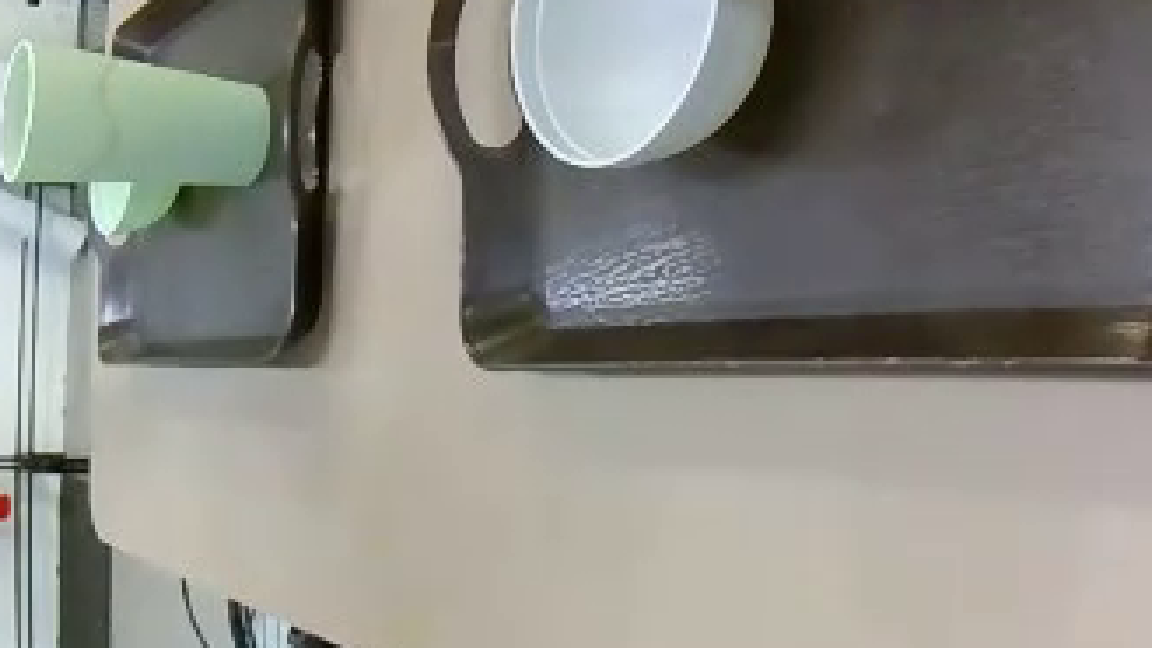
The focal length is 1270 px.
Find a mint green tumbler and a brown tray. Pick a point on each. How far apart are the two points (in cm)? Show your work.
Mint green tumbler: pixel (78, 113), depth: about 70.6 cm
Brown tray: pixel (1115, 162), depth: about 30.2 cm
Offset across the image: about 40.7 cm
Depth offset = 70.6 - 30.2 = 40.4 cm
Distance = sqrt(offset across the image^2 + depth offset^2) = sqrt(40.7^2 + 40.4^2) = 57.3 cm
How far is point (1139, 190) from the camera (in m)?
0.296
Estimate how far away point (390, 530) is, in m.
0.666
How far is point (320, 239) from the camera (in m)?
0.724
